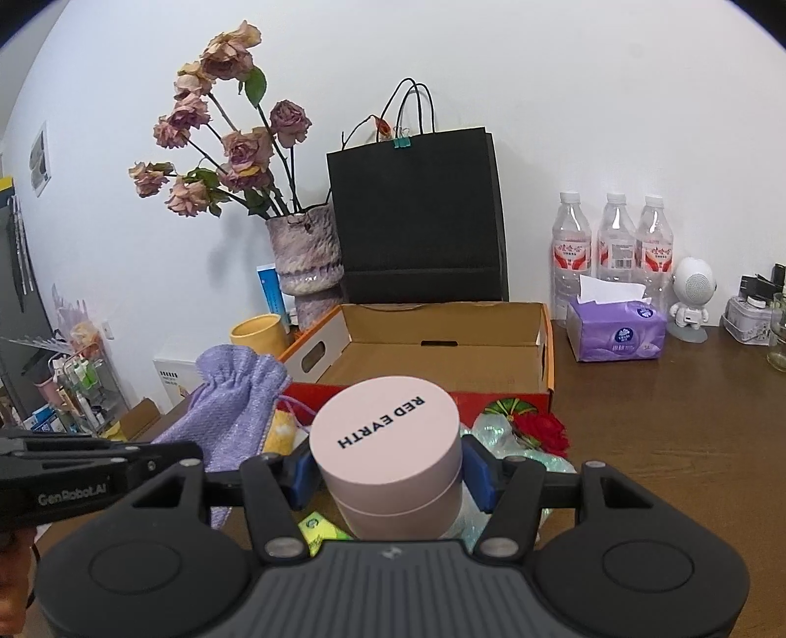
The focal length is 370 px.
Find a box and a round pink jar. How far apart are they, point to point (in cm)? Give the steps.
Box: pixel (548, 354), depth ≈ 36.4 cm
Round pink jar: pixel (387, 447), depth ≈ 11.0 cm
Offset across the image ≈ 16.9 cm
Depth offset = 36.4 - 11.0 = 25.4 cm
Straight-line distance = √(offset across the image² + depth offset²) = √(16.9² + 25.4²) = 30.5 cm
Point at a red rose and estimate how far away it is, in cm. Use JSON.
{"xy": [540, 427], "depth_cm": 28.5}
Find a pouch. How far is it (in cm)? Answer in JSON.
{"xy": [230, 402], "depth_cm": 20.8}
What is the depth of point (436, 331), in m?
0.570
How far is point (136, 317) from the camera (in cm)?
113.3
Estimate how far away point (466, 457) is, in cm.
11.8
